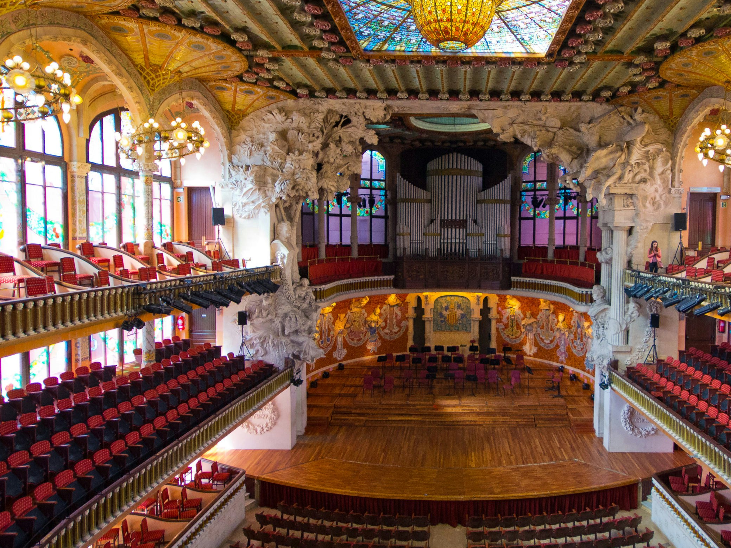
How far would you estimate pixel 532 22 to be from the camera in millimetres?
11052

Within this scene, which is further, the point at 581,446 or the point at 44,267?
the point at 581,446

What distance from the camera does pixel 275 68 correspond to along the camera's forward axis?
1546 centimetres

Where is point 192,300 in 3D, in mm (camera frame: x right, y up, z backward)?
(-3874, -598, -13420)

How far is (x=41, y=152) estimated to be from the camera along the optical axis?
1694 cm

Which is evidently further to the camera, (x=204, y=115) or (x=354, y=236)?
(x=354, y=236)

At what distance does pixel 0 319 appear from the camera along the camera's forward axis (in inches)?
354

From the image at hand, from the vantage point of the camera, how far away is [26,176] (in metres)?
16.4

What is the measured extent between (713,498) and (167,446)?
505 inches

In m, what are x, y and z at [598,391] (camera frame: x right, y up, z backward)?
(8.13, -4.11, -17.70)

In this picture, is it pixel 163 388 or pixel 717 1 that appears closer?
pixel 717 1

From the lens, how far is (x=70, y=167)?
17905mm

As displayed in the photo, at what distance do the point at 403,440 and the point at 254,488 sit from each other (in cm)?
465

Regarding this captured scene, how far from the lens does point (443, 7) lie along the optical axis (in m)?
7.64

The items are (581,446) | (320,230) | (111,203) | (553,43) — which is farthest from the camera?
(320,230)

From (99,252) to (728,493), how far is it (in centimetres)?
1733

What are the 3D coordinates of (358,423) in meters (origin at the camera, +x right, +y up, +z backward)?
(-0.10, -5.24, -19.38)

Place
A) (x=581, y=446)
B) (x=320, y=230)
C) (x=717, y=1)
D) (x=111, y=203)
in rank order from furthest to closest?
(x=320, y=230) → (x=111, y=203) → (x=581, y=446) → (x=717, y=1)

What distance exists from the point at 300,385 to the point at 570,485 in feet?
30.4

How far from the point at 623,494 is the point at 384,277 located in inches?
523

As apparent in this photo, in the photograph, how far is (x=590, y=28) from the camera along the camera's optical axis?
420 inches

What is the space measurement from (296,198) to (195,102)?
4.33m

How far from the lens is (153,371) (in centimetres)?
1445
